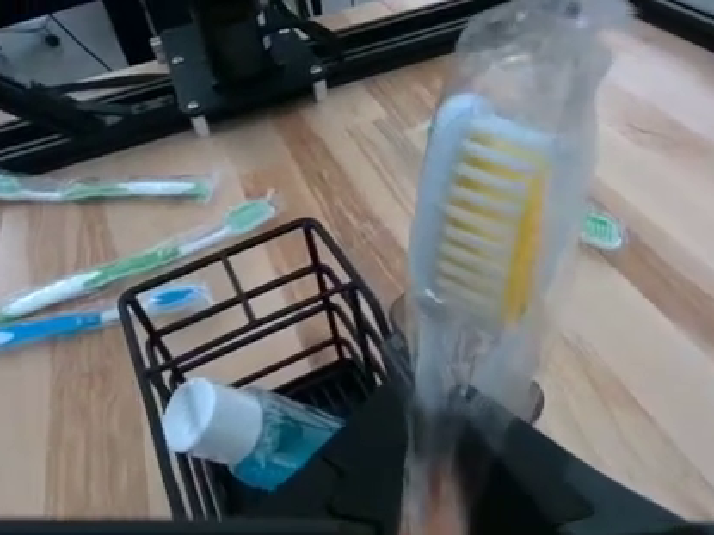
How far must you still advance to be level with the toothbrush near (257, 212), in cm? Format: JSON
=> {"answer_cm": 26.8}
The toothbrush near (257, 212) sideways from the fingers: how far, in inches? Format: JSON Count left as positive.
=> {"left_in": 3.4}
